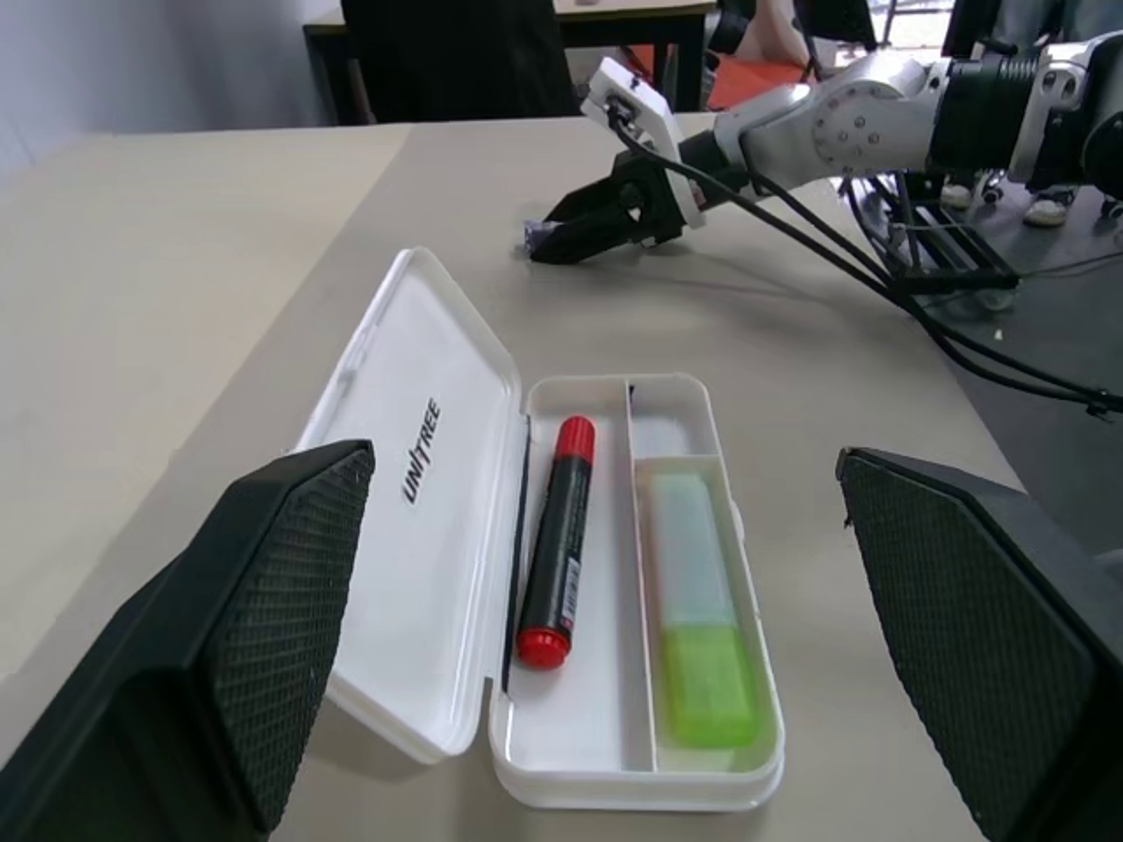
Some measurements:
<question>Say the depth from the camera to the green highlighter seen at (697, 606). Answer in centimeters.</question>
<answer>~23.2 centimeters</answer>
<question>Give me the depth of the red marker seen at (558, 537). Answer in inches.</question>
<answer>~10.2 inches</answer>
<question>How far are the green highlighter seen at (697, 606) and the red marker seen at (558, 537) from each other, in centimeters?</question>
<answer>~5.7 centimeters</answer>
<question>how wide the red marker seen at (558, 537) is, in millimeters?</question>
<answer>~16 millimeters</answer>
